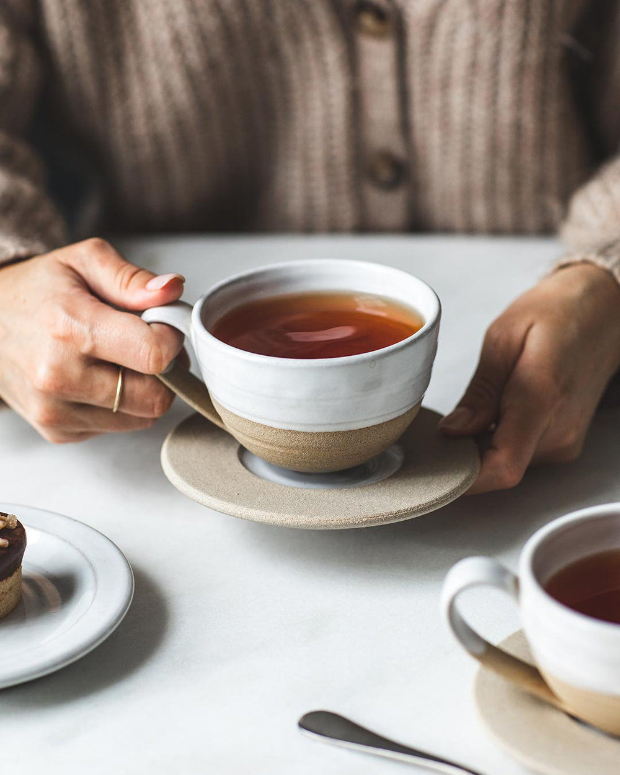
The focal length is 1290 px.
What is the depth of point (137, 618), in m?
0.542
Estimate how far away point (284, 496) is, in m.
0.561
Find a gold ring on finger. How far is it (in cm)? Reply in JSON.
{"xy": [118, 391], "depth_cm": 62.3}
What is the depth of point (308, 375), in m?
0.537
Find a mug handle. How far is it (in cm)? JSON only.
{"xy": [478, 644], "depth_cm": 46.7}
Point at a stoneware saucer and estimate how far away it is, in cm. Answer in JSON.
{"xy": [322, 495], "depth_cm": 56.4}
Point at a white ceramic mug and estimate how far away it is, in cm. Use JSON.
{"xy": [312, 387], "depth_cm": 54.1}
